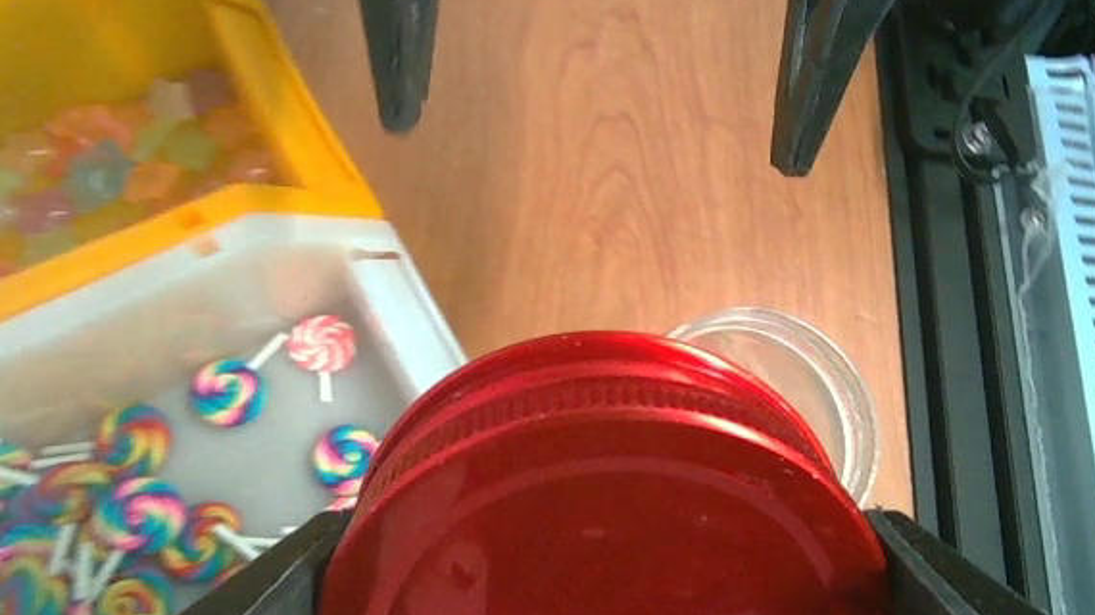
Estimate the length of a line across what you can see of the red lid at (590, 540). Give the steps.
True size ≈ 5.5 cm
Edge pixels: (344, 540), (875, 540)
Size in pixels = 875 - 344 = 531 px
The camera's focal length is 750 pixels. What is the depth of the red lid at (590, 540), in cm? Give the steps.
Distance from the camera = focal length × true size / size in pixels = 750 × 5.5 / 531 = 7.8 cm
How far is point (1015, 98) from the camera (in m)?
0.393
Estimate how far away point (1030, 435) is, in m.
0.334
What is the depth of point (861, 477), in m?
0.190
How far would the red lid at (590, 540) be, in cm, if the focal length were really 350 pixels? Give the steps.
Distance from the camera = focal length × true size / size in pixels = 350 × 5.5 / 531 = 3.6 cm
